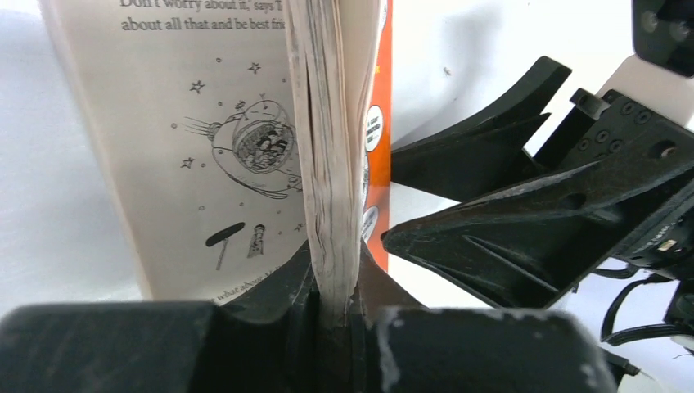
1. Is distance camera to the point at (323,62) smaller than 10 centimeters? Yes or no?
yes
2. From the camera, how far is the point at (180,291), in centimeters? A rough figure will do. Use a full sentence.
Seen from the camera, the point at (180,291) lies at a depth of 16 centimeters.
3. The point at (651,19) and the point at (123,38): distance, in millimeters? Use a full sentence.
The actual distance between the point at (651,19) and the point at (123,38) is close to 226 millimeters.
